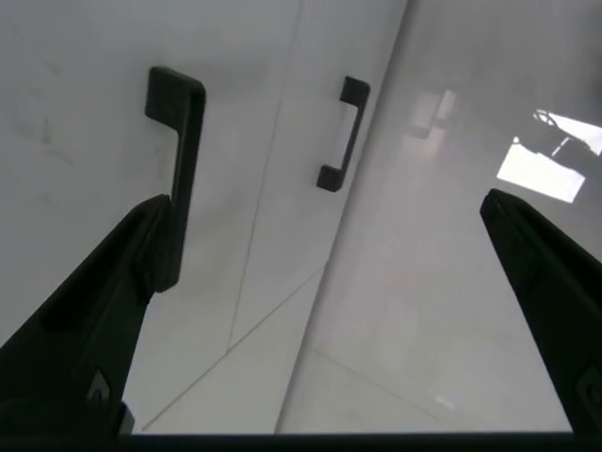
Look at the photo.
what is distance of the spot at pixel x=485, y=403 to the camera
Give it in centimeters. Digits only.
59.3
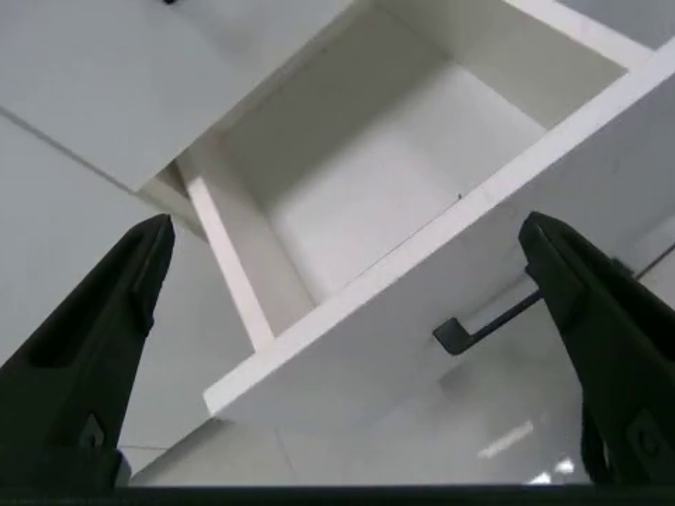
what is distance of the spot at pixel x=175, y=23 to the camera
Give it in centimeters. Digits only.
32.3
